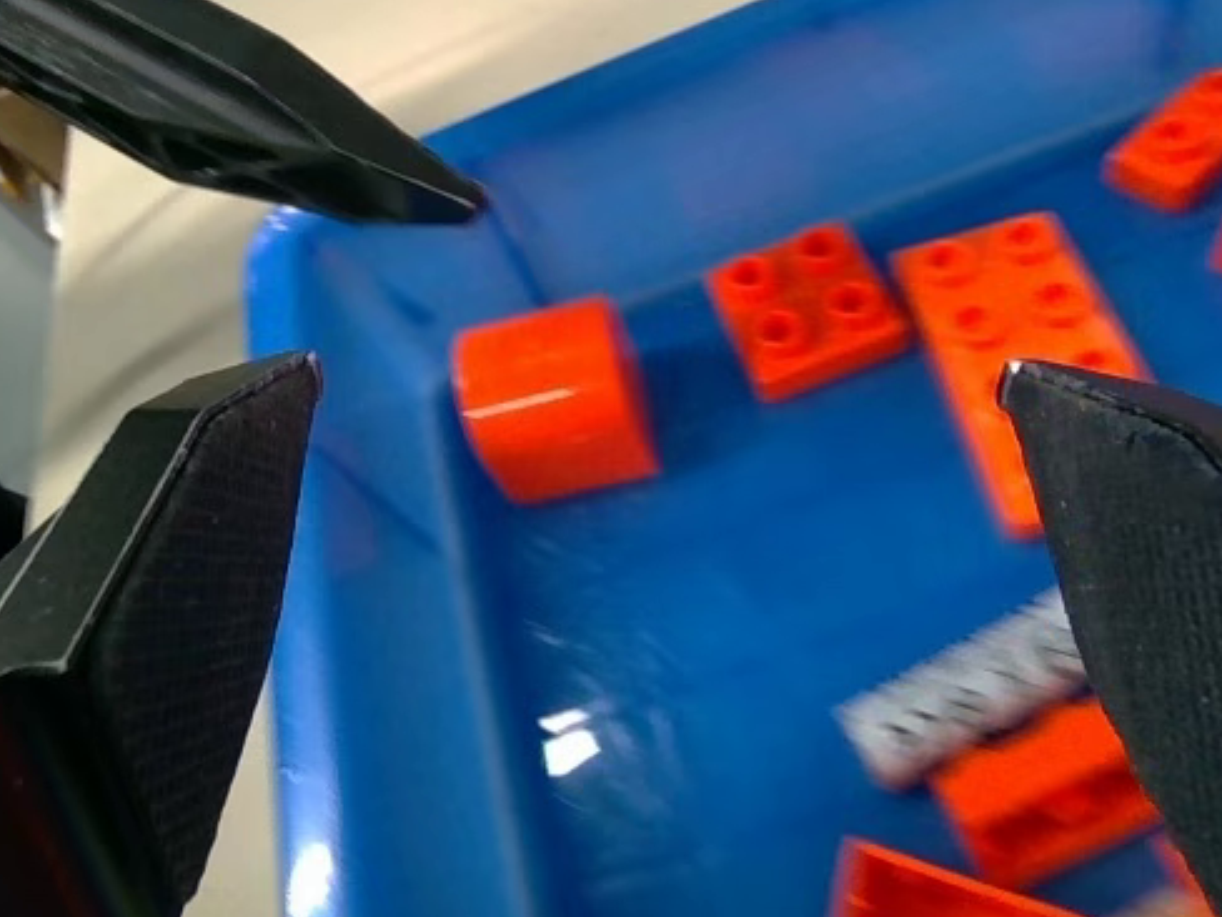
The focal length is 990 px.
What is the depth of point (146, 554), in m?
0.064
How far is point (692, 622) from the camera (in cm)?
18.0
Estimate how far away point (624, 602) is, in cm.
18.6
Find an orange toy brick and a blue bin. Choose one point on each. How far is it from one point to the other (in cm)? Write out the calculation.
Orange toy brick: pixel (549, 379), depth ≈ 18.3 cm
Blue bin: pixel (682, 622), depth ≈ 18.1 cm
Offset in the image plane ≈ 5.1 cm
Depth offset = 18.3 - 18.1 = 0.2 cm
Straight-line distance = √(offset in the image plane² + depth offset²) = √(5.1² + 0.2²) = 5.1 cm
